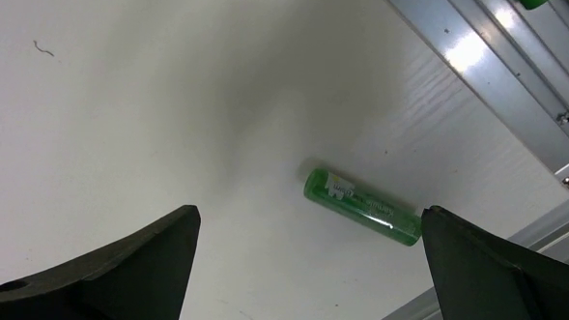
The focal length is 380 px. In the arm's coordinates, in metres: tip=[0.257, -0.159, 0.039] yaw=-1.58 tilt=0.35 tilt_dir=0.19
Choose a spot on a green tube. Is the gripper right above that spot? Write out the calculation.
Green tube: at (396, 221)
Where the gripper would land: (317, 142)
Offset right in the picture ≈ 0.044 m
Offset up in the picture ≈ -0.043 m
Picture right, in the arm's axes = (cos(yaw), sin(yaw)) = (cos(-1.58), sin(-1.58)) = (-0.009, -1.000)
Picture up, in the arm's axes = (-sin(yaw), cos(yaw)) = (1.000, -0.009)
Move = offset right × picture right + offset up × picture up = 0.044 × (-0.009, -1.000) + (-0.043) × (1.000, -0.009) = (-0.043, -0.044) m
New position = tip + move = (0.257, -0.159) + (-0.043, -0.044) = (0.214, -0.203) m
Length of the move = √((-0.043)² + (-0.044)²) = 0.062 m
Lined up (within 0.02 m)? 0.062 ≥ 0.02, so no
